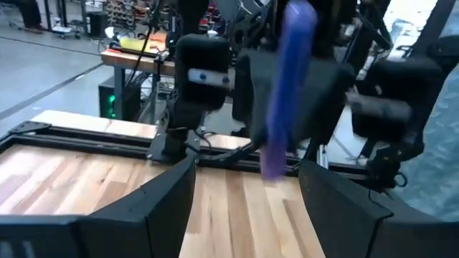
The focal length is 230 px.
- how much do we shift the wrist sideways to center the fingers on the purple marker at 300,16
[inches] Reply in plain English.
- To line the gripper up with the purple marker at 300,16, it needs to move 0.6in to the right.
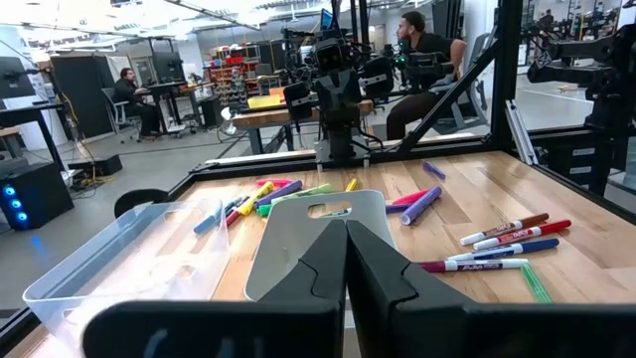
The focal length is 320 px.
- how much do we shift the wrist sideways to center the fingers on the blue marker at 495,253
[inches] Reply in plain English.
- To line the gripper up with the blue marker at 495,253, it needs to move 7.7in to the right.
